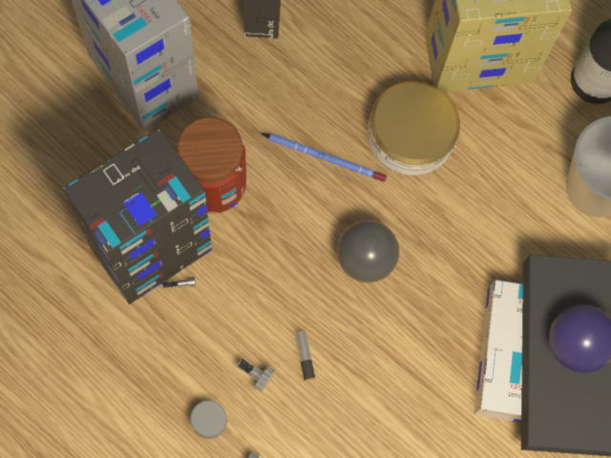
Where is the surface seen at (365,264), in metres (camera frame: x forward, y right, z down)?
(1.033, 0.053, 0.032)

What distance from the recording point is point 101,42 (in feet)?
3.36

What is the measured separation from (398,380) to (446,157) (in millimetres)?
213

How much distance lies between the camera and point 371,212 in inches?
43.33

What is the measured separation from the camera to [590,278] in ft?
3.35

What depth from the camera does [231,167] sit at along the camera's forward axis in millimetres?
1006

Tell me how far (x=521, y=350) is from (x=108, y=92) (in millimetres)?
459

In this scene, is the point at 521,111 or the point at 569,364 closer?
the point at 569,364

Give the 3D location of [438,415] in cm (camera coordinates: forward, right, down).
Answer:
(104.5, 11.9, 16.6)

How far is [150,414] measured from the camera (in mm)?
1035

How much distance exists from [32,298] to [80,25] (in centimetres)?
25.3

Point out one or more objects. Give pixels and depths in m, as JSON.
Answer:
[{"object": "jar", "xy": [215, 160], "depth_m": 1.007}, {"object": "battery", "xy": [305, 355], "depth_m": 1.046}]

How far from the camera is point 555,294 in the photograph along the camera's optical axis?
39.97 inches

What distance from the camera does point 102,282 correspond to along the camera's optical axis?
1.07m

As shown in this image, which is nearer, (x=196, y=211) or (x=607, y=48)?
(x=196, y=211)

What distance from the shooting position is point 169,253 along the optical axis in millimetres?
1007

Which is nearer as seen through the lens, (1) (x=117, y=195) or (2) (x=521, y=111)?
(1) (x=117, y=195)

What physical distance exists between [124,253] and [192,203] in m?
0.07
